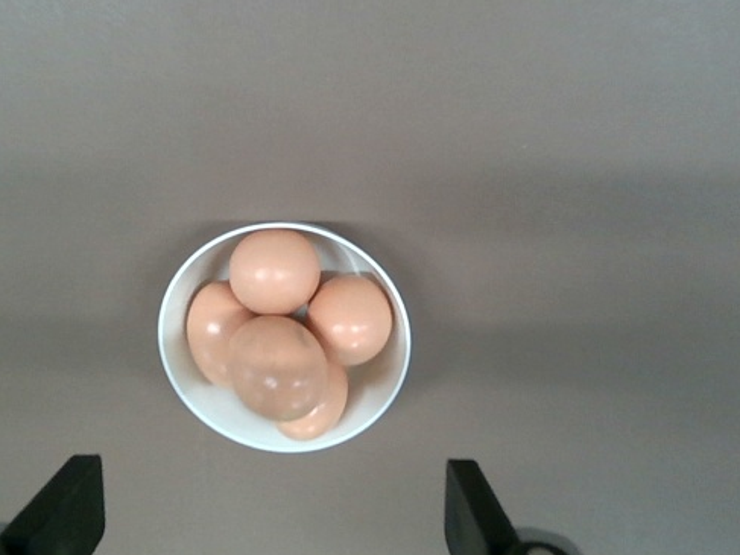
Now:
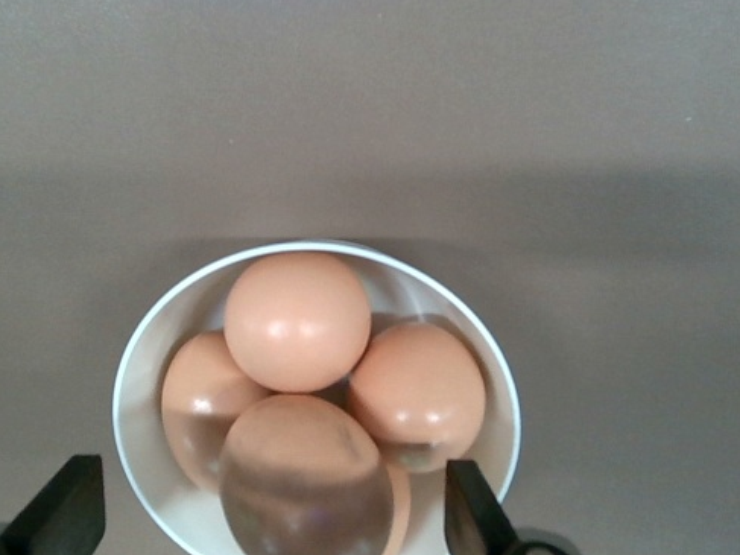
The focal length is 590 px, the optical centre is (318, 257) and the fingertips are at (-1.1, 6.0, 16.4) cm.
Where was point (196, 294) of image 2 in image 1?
[210, 256]
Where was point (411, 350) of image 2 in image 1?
[345, 291]
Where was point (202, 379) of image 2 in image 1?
[214, 309]
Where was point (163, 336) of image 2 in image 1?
[189, 283]
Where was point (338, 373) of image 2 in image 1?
[299, 303]
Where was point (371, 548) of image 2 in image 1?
[315, 399]
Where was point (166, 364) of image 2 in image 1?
[190, 300]
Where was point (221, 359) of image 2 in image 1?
[226, 297]
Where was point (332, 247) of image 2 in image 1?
[298, 226]
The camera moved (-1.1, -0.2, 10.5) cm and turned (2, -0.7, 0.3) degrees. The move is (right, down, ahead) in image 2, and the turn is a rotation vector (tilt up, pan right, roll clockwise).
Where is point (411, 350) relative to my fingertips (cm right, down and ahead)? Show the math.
In image 1: (345, 291)
Lens distortion: small
Corrected for the turn = (345, 291) rotated by (-2, 0.7, -0.3) degrees = (353, 312)
Parallax in x = 353 − 411 = -58 px
Pixels from centre = 353 − 318 = 35 px
Depth = (focal length × move right − pixels from centre × move ahead) ÷ parallax = (590 × (-1.1) − 35 × 10.5) ÷ (-58) = (-649 − 367.5) ÷ (-58) = -1016.5 ÷ (-58) = 17.5 cm
Right of the camera = (x − centre x) × depth ÷ focal length = (411 − 318) × 17.5 ÷ 590 = 2.8 cm
Down from the camera = (y − centre y) × depth ÷ focal length = (350 − 257) × 17.5 ÷ 590 = 2.8 cm
Offset = (right, down, depth) − fingertips = (2.8, 2.8, 17.5) − (-1.1, 6.0, 16.4) = (3.9, -3.2, 1.1) cm
Between the fingers? no
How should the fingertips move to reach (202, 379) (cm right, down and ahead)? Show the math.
In image 1: (214, 309)
Lens distortion: small
Corrected for the turn = (214, 309) rotated by (-2, 0.7, -0.3) degrees = (221, 330)
Parallax in y = 330 − 379 = -49 px
Pixels from centre = 330 − 257 = 73 px
Depth = (focal length × move down − pixels from centre × move ahead) ÷ parallax = (590 × (-0.2) − 73 × 10.5) ÷ (-49) = (-118 − 766.5) ÷ (-49) = -884.5 ÷ (-49) = 18.1 cm
Right of the camera = (x − centre x) × depth ÷ focal length = (202 − 318) × 18.1 ÷ 590 = -3.6 cm
Down from the camera = (y − centre y) × depth ÷ focal length = (379 − 257) × 18.1 ÷ 590 = 3.7 cm
Offset = (right, down, depth) − fingertips = (-3.6, 3.7, 18.1) − (-1.1, 6.0, 16.4) = (-2.5, -2.3, 1.7) cm
Between the fingers? no
